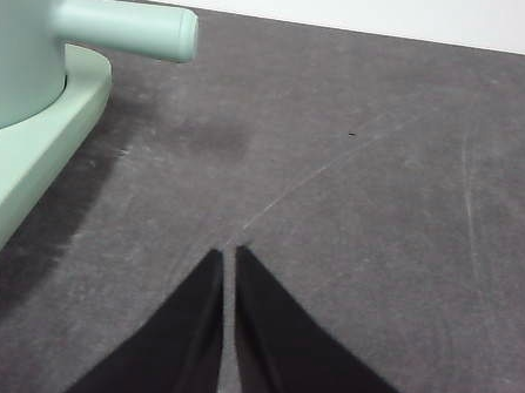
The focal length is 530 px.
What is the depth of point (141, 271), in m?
0.293
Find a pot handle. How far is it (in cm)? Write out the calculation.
Pixel: (129, 27)
Opposite edges: (56, 17), (198, 37)
Size in the image = √((198 − 56)² + (37 − 17)²) = 143 px
Physical size ≈ 8.2 cm
Distance from the camera = focal length × physical size / size in the image = 530 × 8.2 / 143 = 30.4 cm
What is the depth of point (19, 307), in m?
0.262
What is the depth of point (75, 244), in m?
0.304
